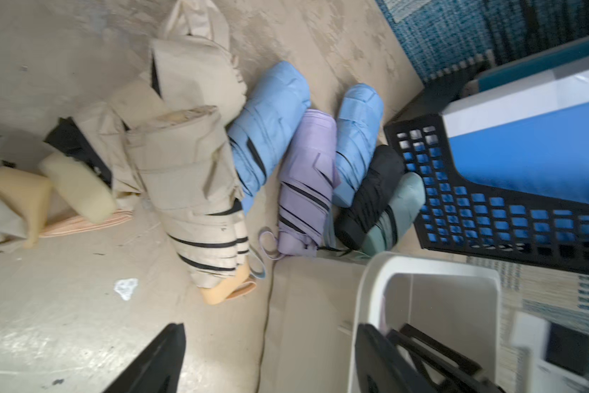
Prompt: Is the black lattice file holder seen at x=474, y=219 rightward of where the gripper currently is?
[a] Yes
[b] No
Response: a

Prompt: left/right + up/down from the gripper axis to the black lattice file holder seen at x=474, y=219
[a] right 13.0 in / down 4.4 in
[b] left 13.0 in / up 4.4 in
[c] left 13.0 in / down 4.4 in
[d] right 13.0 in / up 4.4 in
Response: a

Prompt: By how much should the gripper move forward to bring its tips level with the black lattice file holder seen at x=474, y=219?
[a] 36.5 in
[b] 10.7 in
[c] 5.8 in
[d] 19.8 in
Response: b

